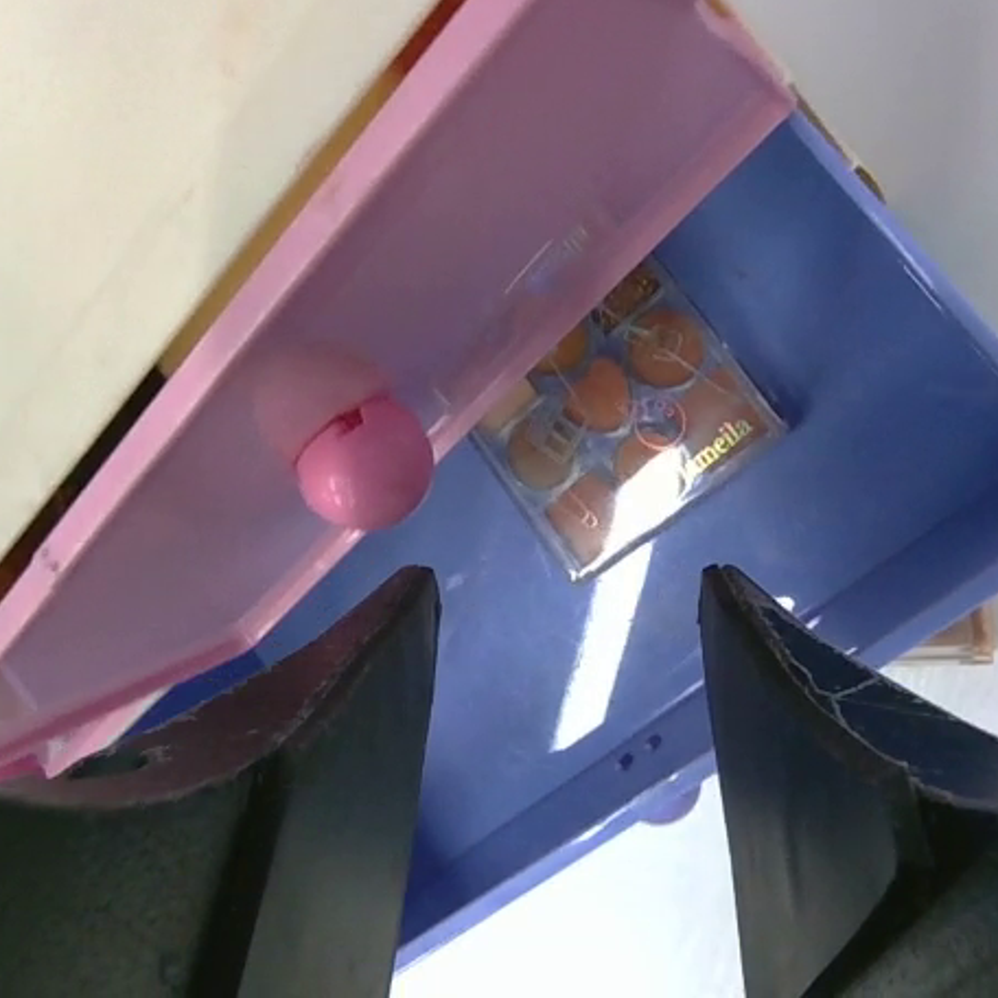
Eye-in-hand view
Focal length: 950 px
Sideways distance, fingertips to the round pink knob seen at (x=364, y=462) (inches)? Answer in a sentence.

The horizontal offset in the image from the tool tip to the round pink knob seen at (x=364, y=462) is 1.1 in to the left.

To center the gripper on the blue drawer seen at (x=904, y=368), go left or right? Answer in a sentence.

To line up with the blue drawer seen at (x=904, y=368), the gripper must shift right.

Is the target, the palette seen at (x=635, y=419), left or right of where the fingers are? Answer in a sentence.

Compared with the jaws, the palette seen at (x=635, y=419) is off to the right.

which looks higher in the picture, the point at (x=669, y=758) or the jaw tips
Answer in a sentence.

The jaw tips are higher in the picture.

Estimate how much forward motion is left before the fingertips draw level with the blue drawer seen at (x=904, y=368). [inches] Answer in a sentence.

Along the tool axis, the blue drawer seen at (x=904, y=368) sits beyond the tool tip by 2.5 in.

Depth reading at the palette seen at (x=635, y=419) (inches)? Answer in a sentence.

As far as I can tell, the palette seen at (x=635, y=419) is 9.0 in from the camera.

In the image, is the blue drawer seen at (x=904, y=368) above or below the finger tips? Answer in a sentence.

The blue drawer seen at (x=904, y=368) appears above the finger tips in the image.

